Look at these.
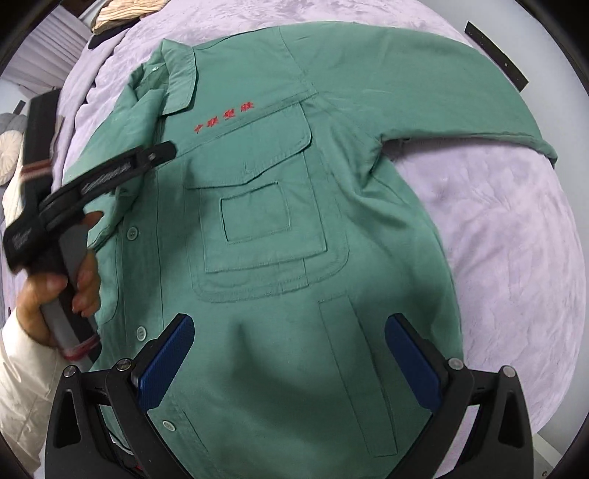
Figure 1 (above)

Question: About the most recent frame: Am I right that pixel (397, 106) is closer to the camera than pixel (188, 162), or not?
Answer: yes

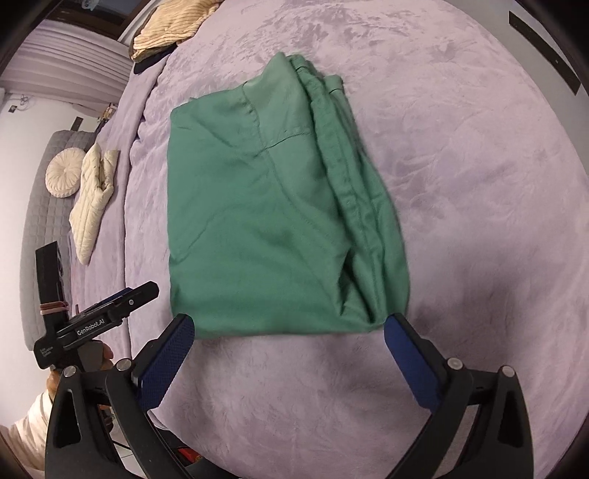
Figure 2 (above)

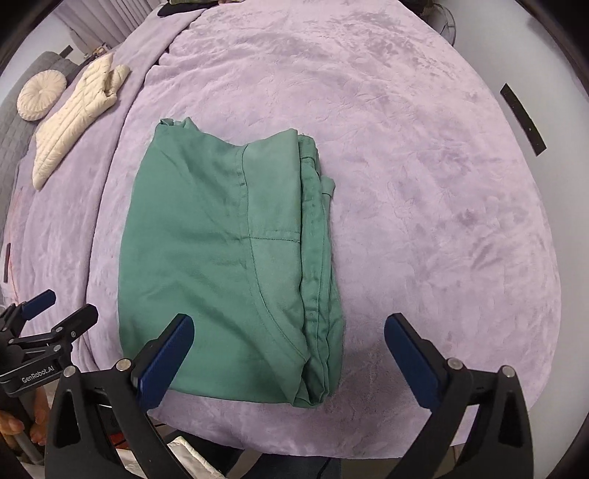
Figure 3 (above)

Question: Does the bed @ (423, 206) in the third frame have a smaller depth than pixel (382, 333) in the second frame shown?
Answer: no

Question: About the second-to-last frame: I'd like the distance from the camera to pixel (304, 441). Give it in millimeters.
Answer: 167 millimeters

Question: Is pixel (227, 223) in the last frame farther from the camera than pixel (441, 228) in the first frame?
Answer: yes

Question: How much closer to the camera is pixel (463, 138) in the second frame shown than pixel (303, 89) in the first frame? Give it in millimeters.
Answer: 66 millimeters

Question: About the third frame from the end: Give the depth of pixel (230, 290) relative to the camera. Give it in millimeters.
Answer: 180 millimeters

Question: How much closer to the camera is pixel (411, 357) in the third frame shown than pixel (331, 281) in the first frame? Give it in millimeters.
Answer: 92 millimeters

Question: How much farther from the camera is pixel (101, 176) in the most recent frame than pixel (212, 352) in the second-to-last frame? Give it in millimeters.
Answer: 73 millimeters

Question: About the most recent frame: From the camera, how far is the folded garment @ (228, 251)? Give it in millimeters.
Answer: 203 millimeters

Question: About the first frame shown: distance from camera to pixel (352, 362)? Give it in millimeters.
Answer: 149 millimeters

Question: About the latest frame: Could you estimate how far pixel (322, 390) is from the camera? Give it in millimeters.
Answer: 173 millimeters

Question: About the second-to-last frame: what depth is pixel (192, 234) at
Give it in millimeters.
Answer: 235 millimeters

